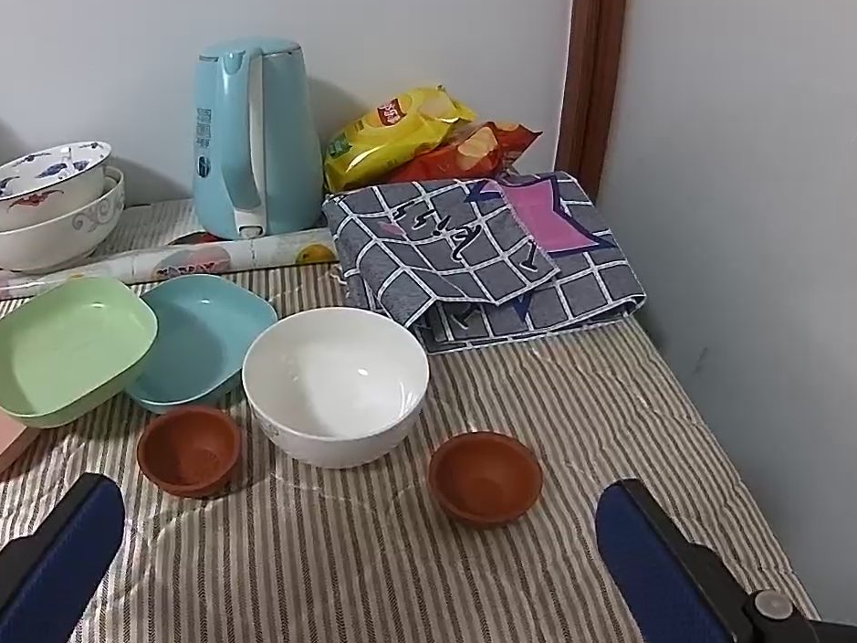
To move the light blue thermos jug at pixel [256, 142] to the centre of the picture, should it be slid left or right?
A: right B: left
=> A
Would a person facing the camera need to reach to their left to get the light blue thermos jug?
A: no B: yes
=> A
